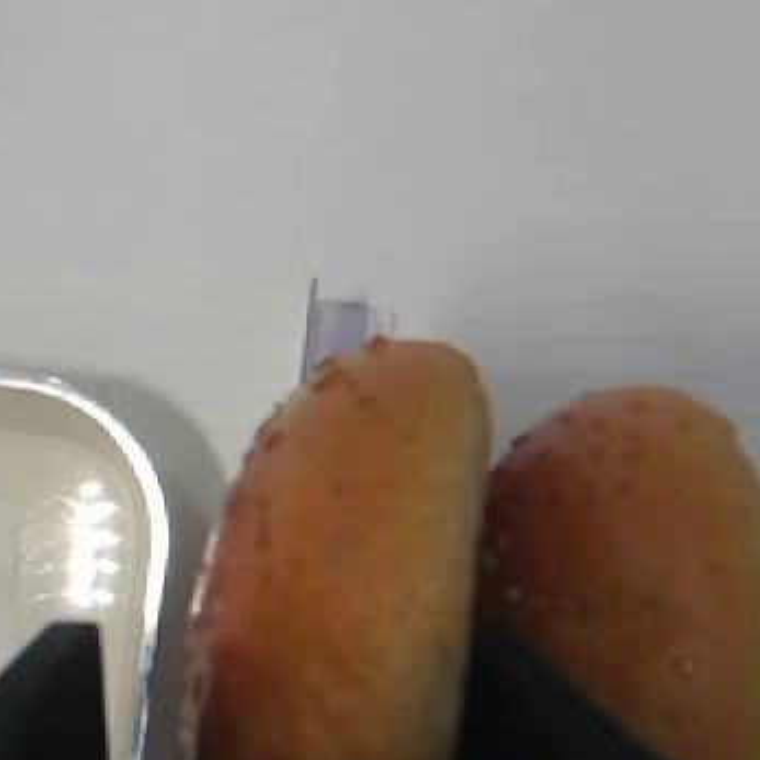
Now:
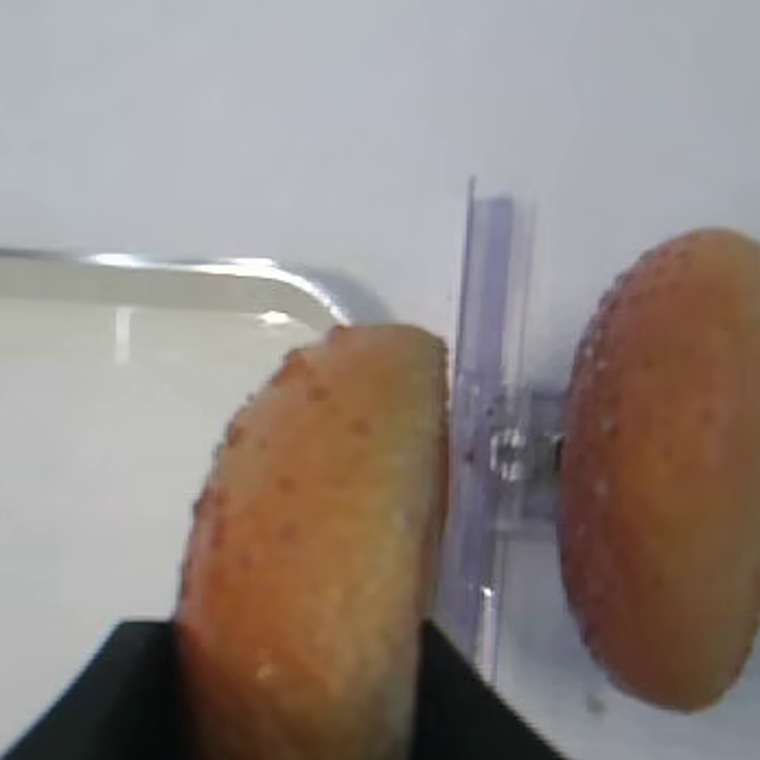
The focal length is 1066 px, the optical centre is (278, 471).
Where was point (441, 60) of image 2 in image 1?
[282, 118]
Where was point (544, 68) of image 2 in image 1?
[413, 141]
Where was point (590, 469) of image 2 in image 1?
hidden
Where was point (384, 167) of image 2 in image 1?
[205, 252]
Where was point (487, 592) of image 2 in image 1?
out of view
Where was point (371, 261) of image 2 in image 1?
[185, 374]
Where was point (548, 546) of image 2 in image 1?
out of view
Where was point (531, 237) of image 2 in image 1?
hidden
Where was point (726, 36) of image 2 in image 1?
[640, 117]
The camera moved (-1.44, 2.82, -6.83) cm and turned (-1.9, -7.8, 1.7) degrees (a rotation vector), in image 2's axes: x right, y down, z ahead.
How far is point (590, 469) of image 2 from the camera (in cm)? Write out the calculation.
Same point in image 1: hidden, so can't triangulate
Depth ≈ 19.0 cm
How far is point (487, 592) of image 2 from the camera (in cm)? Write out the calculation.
Same point in image 1: out of view, so can't triangulate
Depth ≈ 27.2 cm
